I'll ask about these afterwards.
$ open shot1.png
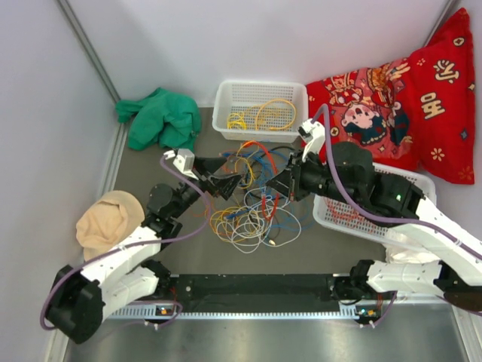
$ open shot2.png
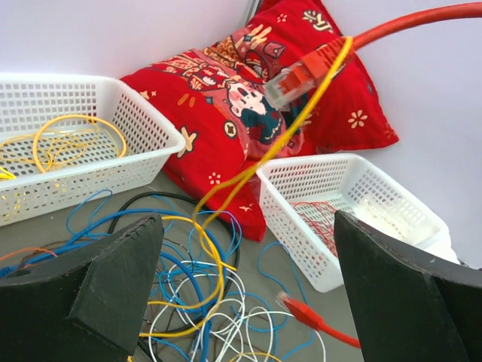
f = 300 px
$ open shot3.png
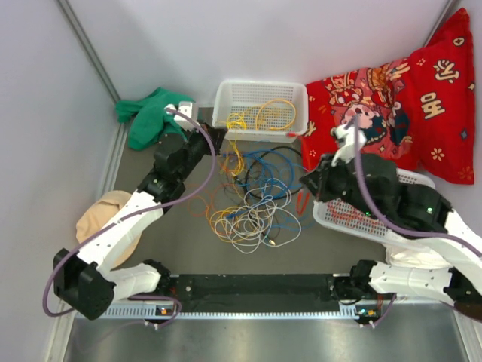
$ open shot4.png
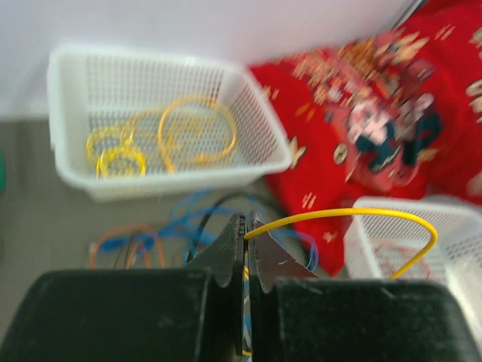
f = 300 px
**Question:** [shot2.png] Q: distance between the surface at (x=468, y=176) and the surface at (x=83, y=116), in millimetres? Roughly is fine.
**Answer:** approximately 831 mm

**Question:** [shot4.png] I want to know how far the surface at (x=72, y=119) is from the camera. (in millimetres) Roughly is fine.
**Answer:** approximately 437 mm

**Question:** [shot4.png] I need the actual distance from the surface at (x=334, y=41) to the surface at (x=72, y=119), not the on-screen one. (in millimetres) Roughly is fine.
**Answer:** approximately 595 mm

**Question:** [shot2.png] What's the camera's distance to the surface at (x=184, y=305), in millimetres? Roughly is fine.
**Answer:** approximately 382 mm

